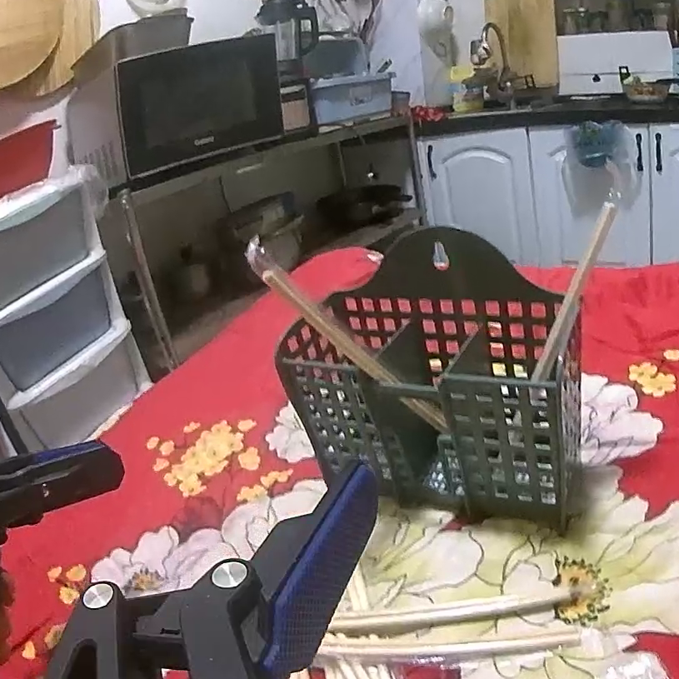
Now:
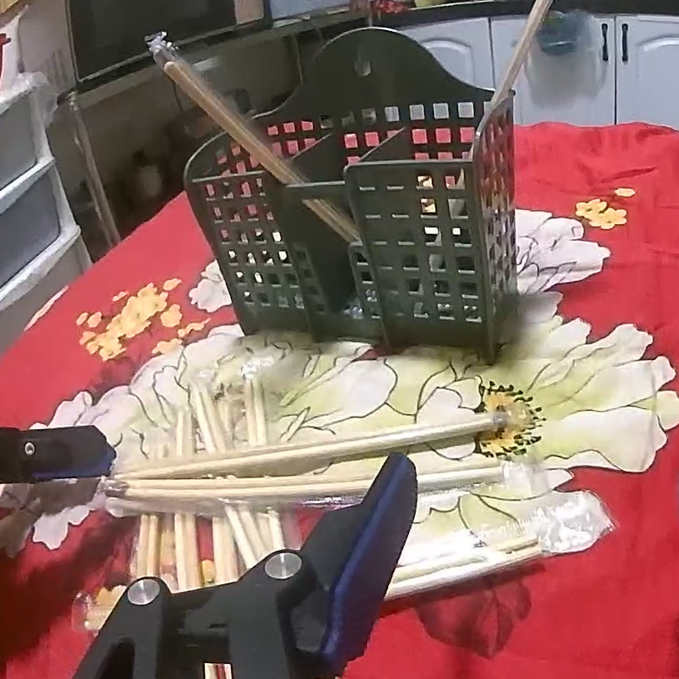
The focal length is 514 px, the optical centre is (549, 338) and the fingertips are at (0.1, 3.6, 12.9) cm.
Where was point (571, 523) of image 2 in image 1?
[636, 678]
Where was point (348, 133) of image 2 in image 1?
[427, 319]
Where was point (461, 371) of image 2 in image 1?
[538, 545]
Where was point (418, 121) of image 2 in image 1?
[493, 316]
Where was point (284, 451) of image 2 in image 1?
[390, 616]
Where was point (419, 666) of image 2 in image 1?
out of view
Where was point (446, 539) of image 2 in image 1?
out of view
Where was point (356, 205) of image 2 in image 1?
[447, 407]
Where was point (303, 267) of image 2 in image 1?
[392, 447]
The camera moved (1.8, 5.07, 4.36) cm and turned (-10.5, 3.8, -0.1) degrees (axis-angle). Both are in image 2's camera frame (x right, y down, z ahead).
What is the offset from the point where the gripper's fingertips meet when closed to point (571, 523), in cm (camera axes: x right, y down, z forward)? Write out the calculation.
Same point in image 1: (636, 678)
Lens distortion: too large to triangulate
Estimated depth: about 18.3 cm
Right of the camera: about 0.8 cm
Down from the camera: about 6.9 cm
From the fingertips = (right, down, depth) - fingertips = (0.8, 6.9, 18.3) - (0.1, 3.6, 12.9) = (0.7, 3.3, 5.4) cm
Between the fingers? no
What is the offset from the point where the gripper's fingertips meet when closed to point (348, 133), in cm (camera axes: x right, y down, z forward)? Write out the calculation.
Same point in image 1: (427, 319)
Lens distortion: too large to triangulate
Estimated depth: about 27.2 cm
Right of the camera: about -12.0 cm
Down from the camera: about -12.2 cm
From the fingertips = (right, down, depth) - fingertips = (-12.0, -12.2, 27.2) - (0.1, 3.6, 12.9) = (-12.1, -15.8, 14.3) cm
Between the fingers? no
